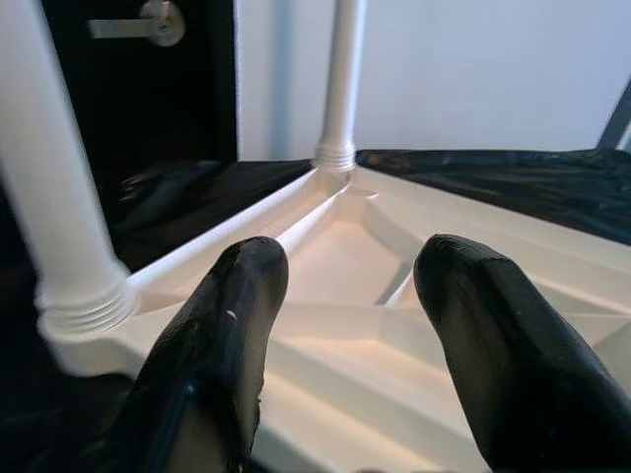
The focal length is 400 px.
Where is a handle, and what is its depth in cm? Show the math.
Location: (149, 20)
Edges: (88, 23), (184, 23)
Size in the image = 184 − 88 = 96 px
Physical size ≈ 14.0 cm
Distance = focal length × physical size ÷ size in the image = 400 × 14.0 ÷ 96 = 58.3 cm
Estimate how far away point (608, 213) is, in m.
0.52
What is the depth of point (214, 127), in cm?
68.9
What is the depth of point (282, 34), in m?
0.60
